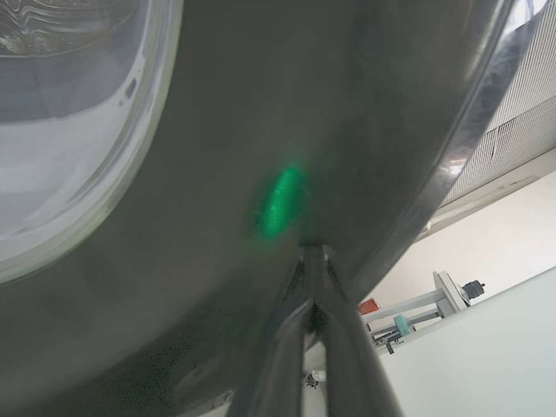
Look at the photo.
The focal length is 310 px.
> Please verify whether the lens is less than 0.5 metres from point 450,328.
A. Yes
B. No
B
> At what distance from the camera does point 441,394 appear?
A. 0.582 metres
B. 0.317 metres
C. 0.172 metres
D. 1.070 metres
D
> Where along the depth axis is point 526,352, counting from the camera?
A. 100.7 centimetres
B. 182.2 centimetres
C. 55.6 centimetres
A
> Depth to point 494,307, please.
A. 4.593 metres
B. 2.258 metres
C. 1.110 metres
C
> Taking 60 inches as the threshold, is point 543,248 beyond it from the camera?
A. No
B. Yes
B
